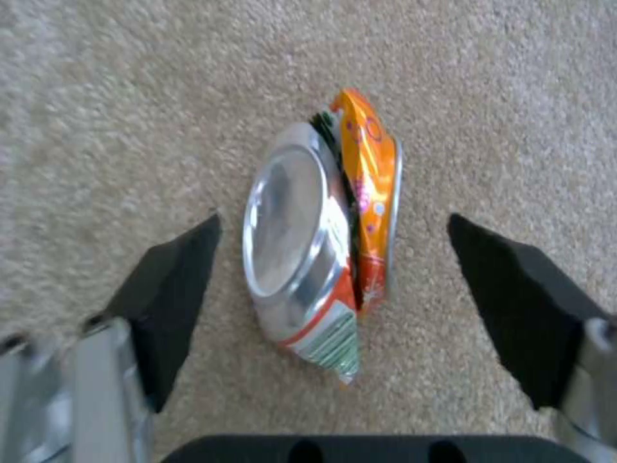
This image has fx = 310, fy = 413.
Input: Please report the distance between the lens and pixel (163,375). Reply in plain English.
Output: The camera is 7.8cm from pixel (163,375).
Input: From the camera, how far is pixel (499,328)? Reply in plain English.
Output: About 9.9cm from the camera.
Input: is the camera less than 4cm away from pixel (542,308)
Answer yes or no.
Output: no
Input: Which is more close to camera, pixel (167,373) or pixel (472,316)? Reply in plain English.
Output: It's pixel (167,373).
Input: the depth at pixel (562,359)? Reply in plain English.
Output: It's about 7.7cm away.
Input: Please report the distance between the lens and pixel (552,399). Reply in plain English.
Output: Depth: 8.0cm.
